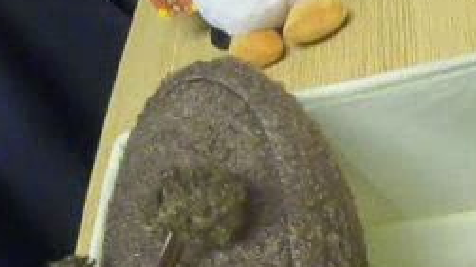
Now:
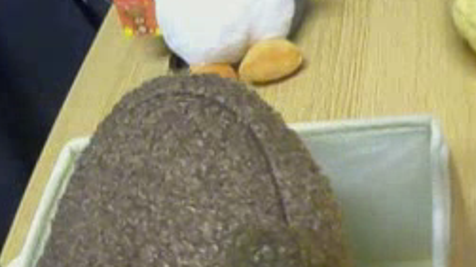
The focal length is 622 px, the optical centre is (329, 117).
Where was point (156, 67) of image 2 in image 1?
[197, 44]
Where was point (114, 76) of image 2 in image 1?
[156, 61]
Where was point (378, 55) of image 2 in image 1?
out of view
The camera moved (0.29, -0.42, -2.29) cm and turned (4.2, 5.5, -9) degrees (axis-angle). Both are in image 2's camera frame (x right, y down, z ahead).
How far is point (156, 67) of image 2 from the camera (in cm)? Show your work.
In image 1: (197, 44)
Lens distortion: too large to triangulate
Depth by eye ≈ 57.8 cm
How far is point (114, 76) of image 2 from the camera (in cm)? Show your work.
In image 1: (156, 61)
Lens distortion: too large to triangulate
Depth by eye ≈ 59.1 cm
